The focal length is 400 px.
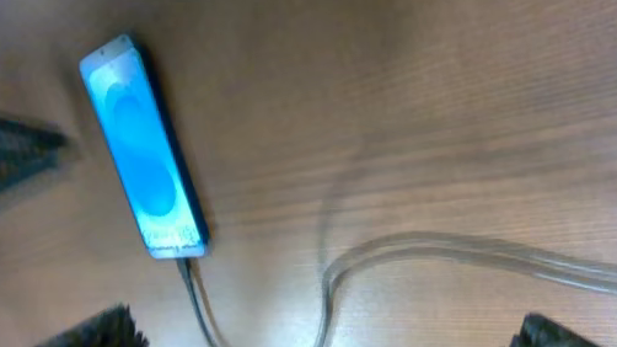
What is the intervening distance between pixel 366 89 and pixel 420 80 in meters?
0.030

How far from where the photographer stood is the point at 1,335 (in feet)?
1.993

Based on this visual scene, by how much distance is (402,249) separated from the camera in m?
0.227

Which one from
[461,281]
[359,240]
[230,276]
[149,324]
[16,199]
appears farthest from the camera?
[16,199]

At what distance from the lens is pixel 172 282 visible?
0.351 metres

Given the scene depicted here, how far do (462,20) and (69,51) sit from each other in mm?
316

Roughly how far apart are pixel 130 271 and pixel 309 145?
0.242 metres

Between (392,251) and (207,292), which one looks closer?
(392,251)

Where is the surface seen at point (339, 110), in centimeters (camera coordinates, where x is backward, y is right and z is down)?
(-22.6, 1.8, -3.6)

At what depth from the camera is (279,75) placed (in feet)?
0.790

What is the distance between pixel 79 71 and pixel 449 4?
0.302m

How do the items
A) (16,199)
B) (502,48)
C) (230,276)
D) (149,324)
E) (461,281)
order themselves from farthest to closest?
(16,199), (149,324), (230,276), (461,281), (502,48)

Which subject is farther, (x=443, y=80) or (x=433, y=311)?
(x=433, y=311)

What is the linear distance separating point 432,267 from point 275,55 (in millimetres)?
152

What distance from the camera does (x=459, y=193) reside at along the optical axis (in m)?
0.202

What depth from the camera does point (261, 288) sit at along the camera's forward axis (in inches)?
11.62

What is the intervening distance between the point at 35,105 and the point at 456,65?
0.388 meters

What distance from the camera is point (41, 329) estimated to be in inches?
20.75

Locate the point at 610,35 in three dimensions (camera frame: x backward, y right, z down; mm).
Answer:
(-155, 122, -56)

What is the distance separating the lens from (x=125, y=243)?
1.222 feet

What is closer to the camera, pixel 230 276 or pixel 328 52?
pixel 328 52

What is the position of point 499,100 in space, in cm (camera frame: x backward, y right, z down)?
(-18.2, 8.9, -3.4)

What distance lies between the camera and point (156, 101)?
0.954 ft
